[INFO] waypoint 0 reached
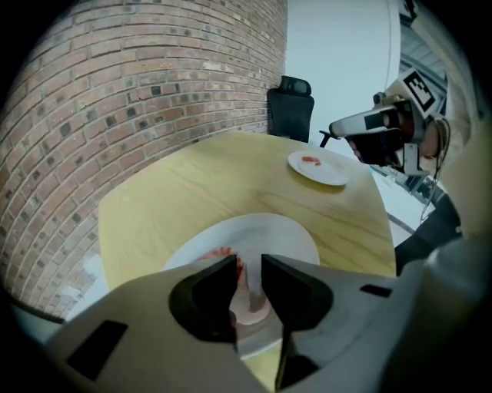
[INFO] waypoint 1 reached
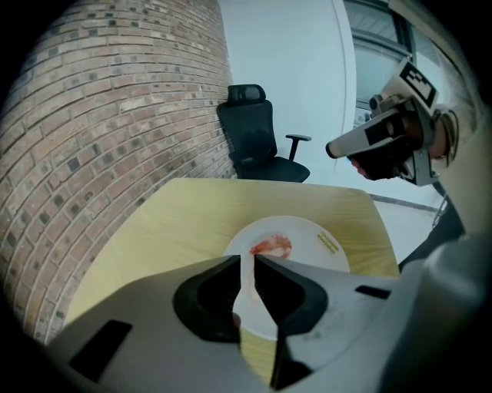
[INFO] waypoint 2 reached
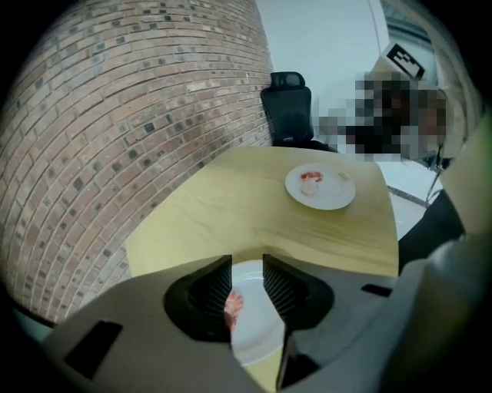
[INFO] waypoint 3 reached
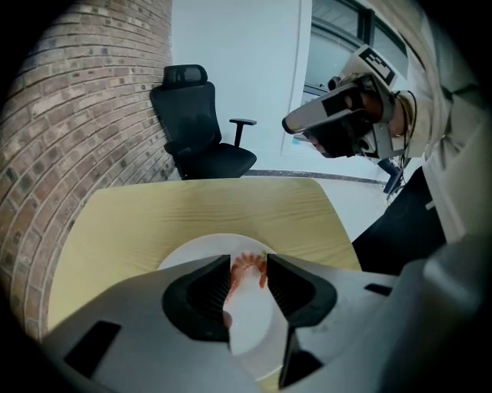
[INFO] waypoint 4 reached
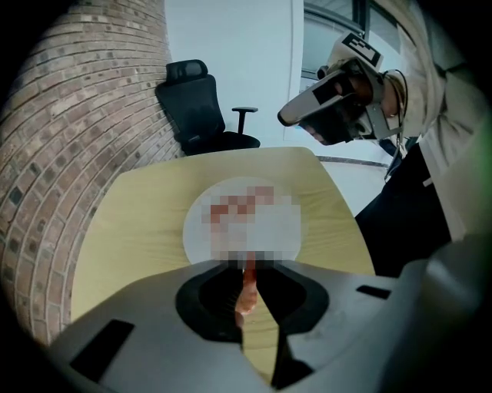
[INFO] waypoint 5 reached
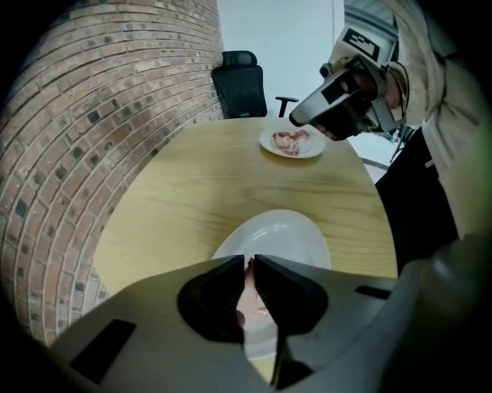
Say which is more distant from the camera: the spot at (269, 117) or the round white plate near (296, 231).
the spot at (269, 117)
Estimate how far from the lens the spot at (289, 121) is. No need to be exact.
0.34m
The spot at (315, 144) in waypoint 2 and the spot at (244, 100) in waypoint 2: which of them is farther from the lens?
the spot at (315, 144) in waypoint 2
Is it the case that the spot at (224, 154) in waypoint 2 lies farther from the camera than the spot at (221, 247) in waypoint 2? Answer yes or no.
yes
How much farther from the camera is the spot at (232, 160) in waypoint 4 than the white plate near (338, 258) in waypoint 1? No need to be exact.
0.14m
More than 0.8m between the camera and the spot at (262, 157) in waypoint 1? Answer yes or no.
yes
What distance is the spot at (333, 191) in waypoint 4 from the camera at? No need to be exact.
0.18m
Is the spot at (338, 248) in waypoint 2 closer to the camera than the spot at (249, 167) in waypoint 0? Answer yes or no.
yes
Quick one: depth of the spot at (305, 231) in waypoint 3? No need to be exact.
0.14m
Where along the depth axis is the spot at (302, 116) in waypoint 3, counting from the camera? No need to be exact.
0.12m
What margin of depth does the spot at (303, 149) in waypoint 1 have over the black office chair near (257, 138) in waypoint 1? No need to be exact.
0.17m
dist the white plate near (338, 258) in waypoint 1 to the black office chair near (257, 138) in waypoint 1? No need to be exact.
1.04m
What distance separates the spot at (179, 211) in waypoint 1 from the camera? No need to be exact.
0.24m
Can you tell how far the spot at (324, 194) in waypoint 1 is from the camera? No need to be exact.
0.21m
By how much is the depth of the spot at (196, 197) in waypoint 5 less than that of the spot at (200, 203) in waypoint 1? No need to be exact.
0.06m
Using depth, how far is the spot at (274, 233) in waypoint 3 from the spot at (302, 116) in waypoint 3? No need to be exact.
0.15m
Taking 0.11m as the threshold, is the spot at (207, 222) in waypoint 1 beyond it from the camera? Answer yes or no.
yes
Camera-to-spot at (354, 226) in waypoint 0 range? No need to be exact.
0.13m
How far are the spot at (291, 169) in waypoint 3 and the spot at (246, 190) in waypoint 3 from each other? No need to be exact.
1.39m
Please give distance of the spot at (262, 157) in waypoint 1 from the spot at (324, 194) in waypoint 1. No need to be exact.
0.90m
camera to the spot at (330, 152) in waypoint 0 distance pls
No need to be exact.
0.34m
